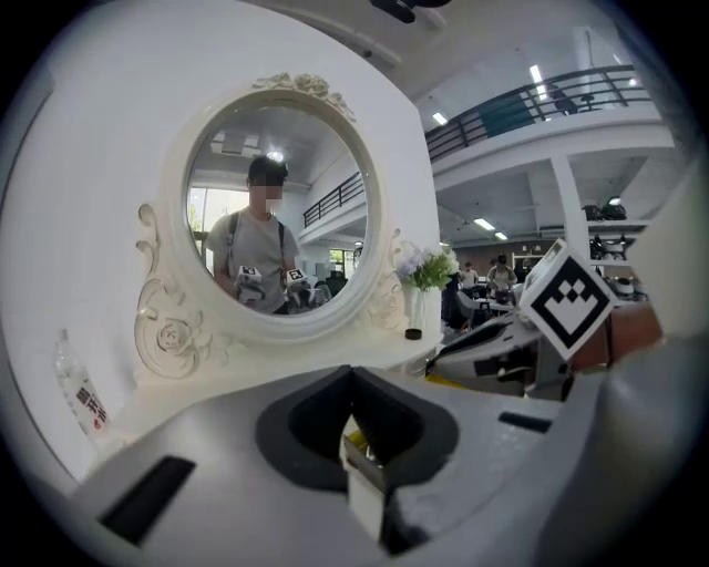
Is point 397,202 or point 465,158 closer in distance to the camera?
point 397,202

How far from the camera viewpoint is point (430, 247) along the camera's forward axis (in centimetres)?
48.2

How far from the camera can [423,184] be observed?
658 millimetres

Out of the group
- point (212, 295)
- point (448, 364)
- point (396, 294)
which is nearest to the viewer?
point (448, 364)

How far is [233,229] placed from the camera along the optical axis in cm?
29.1

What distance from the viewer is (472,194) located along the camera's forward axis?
2.576 metres

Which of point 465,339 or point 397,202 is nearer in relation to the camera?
point 465,339

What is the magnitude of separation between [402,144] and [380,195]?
354mm

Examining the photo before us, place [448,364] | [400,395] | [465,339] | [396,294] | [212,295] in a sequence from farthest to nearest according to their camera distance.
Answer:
1. [396,294]
2. [212,295]
3. [465,339]
4. [448,364]
5. [400,395]

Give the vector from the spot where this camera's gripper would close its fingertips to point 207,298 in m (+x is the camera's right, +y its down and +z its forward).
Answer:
(-0.252, -0.028, 0.121)

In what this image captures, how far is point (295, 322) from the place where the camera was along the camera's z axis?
0.332 meters

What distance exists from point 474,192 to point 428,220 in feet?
9.790

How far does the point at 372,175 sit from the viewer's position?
0.445m

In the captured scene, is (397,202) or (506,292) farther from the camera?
(506,292)

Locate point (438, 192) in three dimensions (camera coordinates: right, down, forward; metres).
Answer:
(1.513, -1.609, 2.543)

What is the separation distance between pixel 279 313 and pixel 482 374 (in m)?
0.350

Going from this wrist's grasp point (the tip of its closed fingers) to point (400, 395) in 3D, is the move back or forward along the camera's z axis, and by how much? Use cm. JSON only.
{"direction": "back", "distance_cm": 4.2}

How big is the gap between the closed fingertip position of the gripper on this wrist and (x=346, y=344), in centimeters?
31.1

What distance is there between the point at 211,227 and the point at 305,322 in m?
0.274

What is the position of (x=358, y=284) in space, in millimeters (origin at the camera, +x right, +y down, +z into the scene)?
(16, 2, 424)

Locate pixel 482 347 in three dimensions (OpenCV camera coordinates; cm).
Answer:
(13.7, 6.7, 14.3)

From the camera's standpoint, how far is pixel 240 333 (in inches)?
10.57

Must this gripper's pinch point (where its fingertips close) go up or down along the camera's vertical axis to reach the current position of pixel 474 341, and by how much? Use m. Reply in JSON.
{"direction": "down", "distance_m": 0.024}

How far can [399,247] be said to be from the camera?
508 millimetres

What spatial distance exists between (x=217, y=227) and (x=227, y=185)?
0.096 meters

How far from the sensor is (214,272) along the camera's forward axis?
26.4cm

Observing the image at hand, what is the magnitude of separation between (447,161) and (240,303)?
326.8cm
